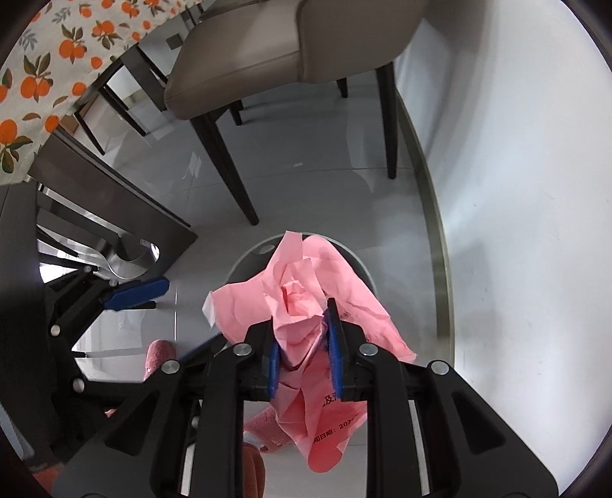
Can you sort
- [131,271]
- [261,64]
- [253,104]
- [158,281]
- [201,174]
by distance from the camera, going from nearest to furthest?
[158,281]
[261,64]
[131,271]
[201,174]
[253,104]

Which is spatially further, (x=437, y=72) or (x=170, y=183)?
(x=170, y=183)

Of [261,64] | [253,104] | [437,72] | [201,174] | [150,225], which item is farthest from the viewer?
[253,104]

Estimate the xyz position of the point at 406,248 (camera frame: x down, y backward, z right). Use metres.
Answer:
(0.006, -0.583, 0.266)

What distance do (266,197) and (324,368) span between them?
2.064 feet

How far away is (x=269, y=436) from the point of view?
415 mm

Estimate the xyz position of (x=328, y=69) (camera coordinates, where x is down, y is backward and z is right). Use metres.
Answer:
(-0.236, -0.249, 0.030)

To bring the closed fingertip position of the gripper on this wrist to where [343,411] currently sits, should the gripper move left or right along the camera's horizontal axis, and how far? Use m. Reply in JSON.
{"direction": "right", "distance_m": 0.018}

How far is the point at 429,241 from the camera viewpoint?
575mm

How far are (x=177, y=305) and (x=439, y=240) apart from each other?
2.466ft

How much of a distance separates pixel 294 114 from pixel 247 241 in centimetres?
50.5

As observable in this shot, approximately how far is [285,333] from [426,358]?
0.564m

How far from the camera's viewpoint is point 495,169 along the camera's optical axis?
269 mm

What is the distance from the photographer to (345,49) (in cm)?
22.1

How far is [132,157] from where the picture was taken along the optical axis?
0.903 m

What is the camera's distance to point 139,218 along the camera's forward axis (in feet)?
1.472

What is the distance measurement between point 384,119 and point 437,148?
6.15 inches

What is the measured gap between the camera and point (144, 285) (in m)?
0.143

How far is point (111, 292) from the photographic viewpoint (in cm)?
11.9

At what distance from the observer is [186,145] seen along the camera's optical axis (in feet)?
2.699

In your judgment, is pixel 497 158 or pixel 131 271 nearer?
pixel 497 158

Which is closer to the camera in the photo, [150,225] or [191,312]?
[150,225]

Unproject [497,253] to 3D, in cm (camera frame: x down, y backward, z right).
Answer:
(1.1, -29.1, 31.2)

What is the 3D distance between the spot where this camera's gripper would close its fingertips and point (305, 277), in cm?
2.9

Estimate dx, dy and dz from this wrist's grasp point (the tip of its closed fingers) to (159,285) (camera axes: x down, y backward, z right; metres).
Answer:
(-0.006, -0.027, -0.115)

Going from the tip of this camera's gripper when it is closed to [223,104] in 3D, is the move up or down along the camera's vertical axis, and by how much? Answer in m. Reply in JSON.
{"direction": "up", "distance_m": 0.237}

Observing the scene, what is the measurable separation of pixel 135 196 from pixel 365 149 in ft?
2.165
